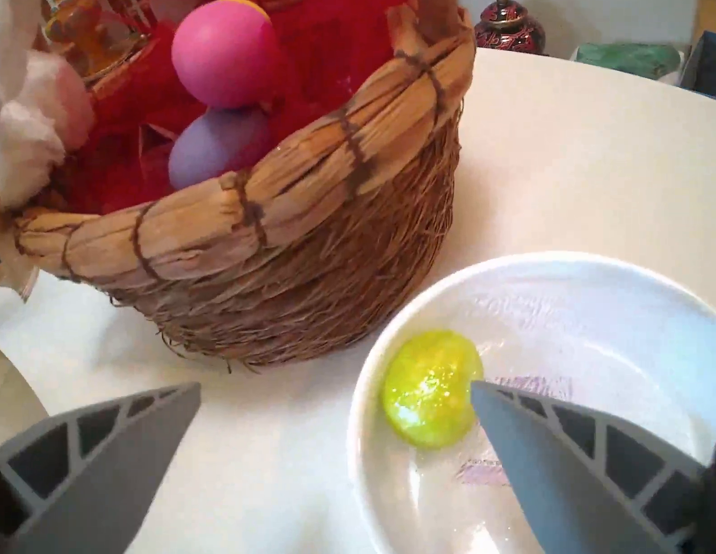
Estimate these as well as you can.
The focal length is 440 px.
Roughly how far is the glittery yellow-green egg at [433, 388] from the white bowl at [576, 263] in the actual scene? Give it in centimetres.

about 7.4 centimetres

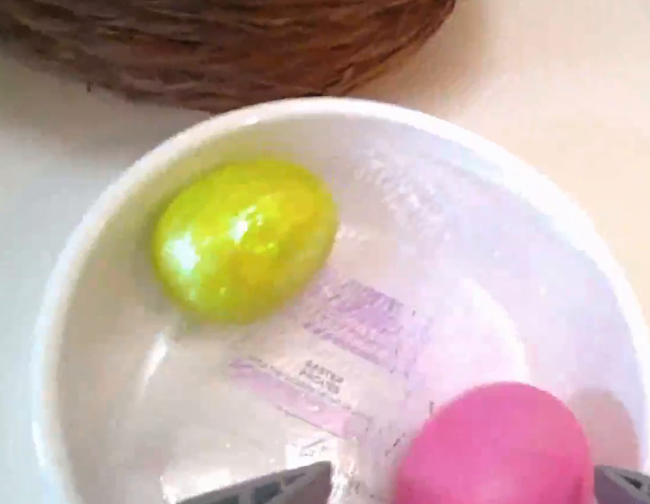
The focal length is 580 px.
Roughly how far is the pink easter egg at [489, 487] from the shiny green-yellow egg at [245, 239] in the actual scene? Give it in centimetres.

about 7.3 centimetres

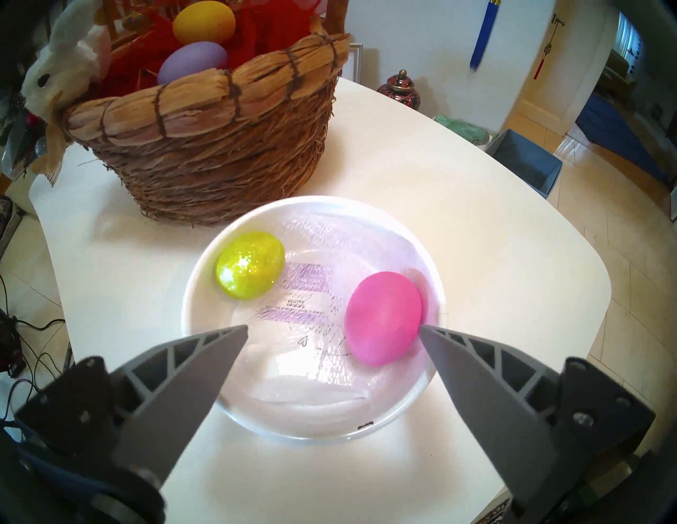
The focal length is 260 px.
Roughly how far is the surface at [262, 63] from the glittery yellow-green egg at [251, 265] in the actual scene? Give it in centimetres.

about 11.0 centimetres

